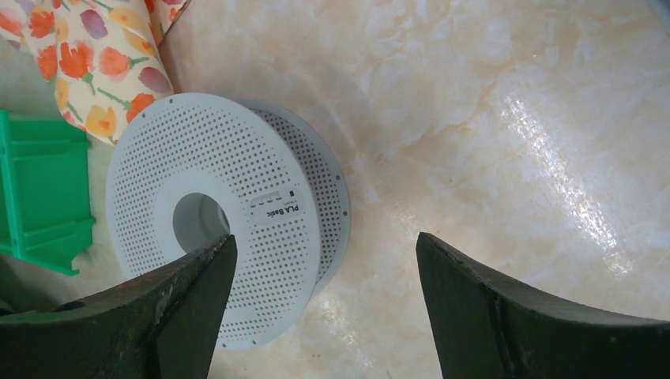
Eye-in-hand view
Which way should the gripper move sideways to back away from the pale perforated spool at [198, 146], right or left, from the camera's view?
Answer: right
To back away from the green tray at [45, 207], should the gripper move toward the right or left side of the image?
Answer: right
If this photo were rotated 90 degrees counterclockwise, would the green tray at [45, 207] end up nearer the top or bottom?
Answer: bottom
